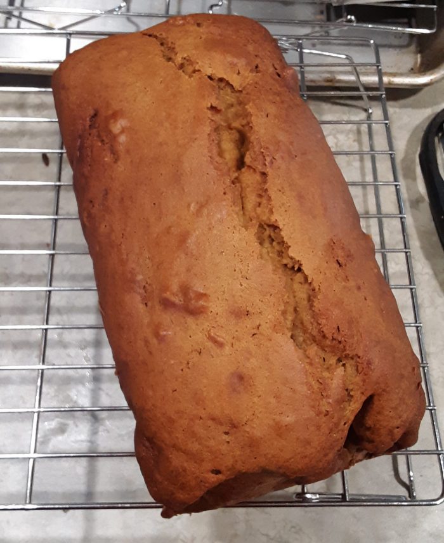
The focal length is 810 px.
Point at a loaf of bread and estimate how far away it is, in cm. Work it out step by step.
Location: (231, 266)
Edge pixels: (148, 30), (304, 483)
Span in pixels = √((304 − 148)² + (483 − 30)²) = 479 px
True span ≈ 20.5 cm
Distance = focal length × true span ÷ span in pixels = 810 × 20.5 ÷ 479 = 34.7 cm
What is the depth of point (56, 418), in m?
0.442
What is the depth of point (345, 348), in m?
0.340
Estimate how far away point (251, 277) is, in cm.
34.0
